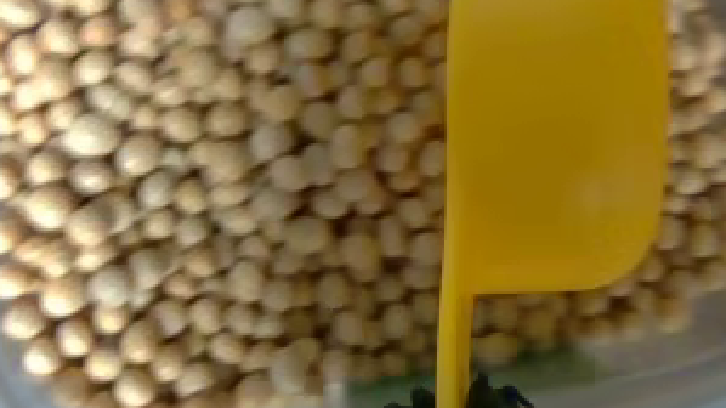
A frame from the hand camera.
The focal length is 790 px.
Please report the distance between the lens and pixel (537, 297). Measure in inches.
5.9 inches
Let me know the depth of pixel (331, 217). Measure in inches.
5.8 inches
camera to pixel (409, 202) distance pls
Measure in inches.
5.8 inches
